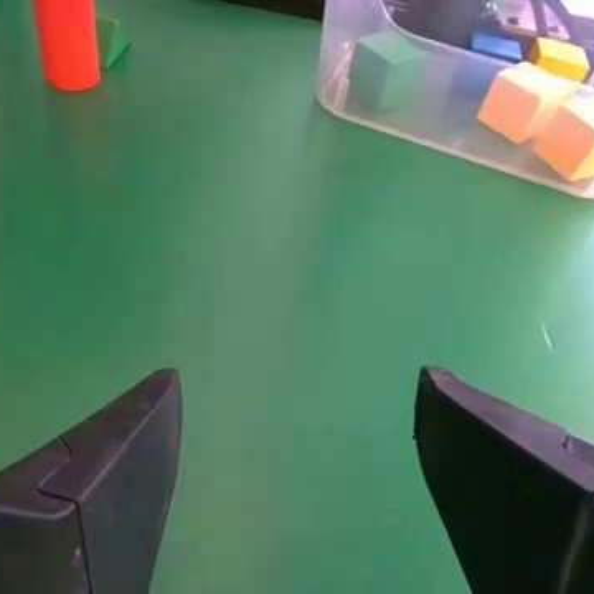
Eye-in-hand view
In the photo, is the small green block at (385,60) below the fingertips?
No.
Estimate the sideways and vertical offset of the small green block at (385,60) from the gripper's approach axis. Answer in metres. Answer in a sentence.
The sideways and vertical offset from the gripper's axis to the small green block at (385,60) is 0.060m to the right and 0.075m up.
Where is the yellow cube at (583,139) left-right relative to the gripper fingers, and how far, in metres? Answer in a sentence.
The left/right displacement of the yellow cube at (583,139) relative to the tool tip is 0.159m to the right.
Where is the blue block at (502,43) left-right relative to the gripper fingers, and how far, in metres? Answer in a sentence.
The left/right displacement of the blue block at (502,43) relative to the tool tip is 0.152m to the right.
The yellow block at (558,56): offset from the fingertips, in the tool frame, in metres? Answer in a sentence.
The TCP reaches the yellow block at (558,56) after a tool-frame translation of 0.175m to the right, 0.080m up and 0.258m forward.
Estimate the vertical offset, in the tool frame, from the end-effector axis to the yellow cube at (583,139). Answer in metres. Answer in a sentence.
In the tool frame, the vertical correction needed to align with the yellow cube at (583,139) is 0.036m up.
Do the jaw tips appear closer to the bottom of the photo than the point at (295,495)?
No.
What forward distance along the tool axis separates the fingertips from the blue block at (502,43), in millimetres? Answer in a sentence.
Only counting the approach direction, the blue block at (502,43) is forward of the fingertip plane by 288mm.
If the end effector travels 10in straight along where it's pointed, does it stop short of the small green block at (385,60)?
no
